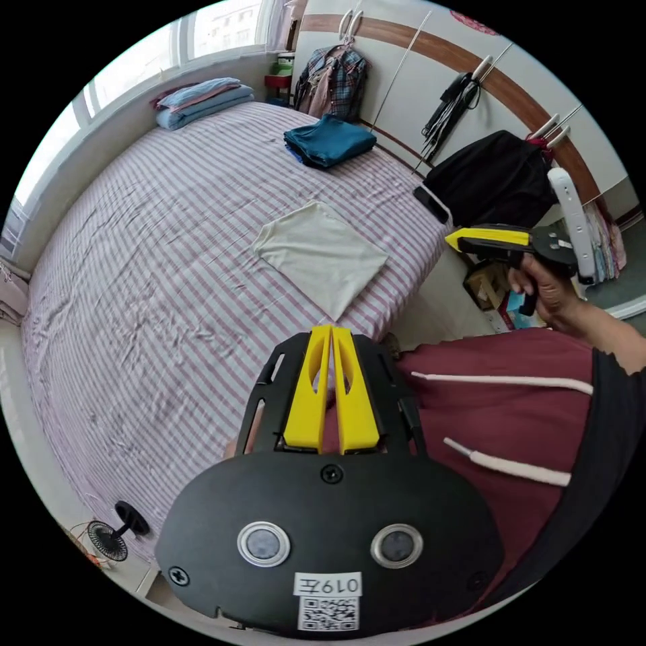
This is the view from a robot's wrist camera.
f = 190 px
the spot at pixel column 304, row 444 camera range (m): 0.06
the spot at pixel column 454, row 317 depth (from camera) (m): 1.13
depth of the spot at pixel column 447, row 299 (m): 1.13
the spot at pixel column 480, row 270 distance to camera (m): 1.07
